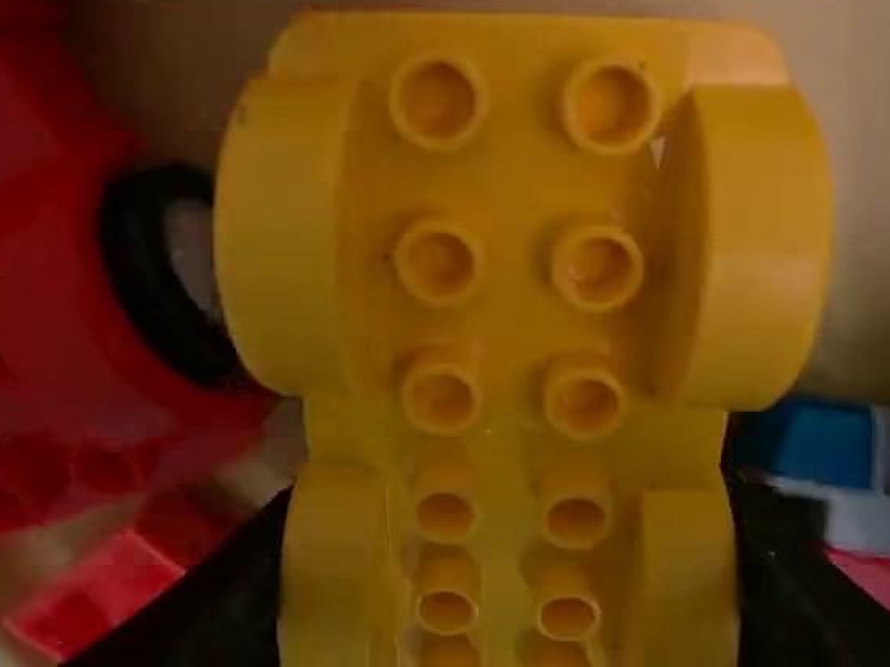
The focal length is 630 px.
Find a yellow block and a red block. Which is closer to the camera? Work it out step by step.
Yellow block: at (525, 244), depth ≈ 6.9 cm
Red block: at (174, 532), depth ≈ 9.8 cm
Comparison: 6.9 < 9.8
Closer: yellow block
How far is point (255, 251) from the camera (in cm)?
6.1
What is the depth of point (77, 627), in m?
0.10
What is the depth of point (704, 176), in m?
0.06
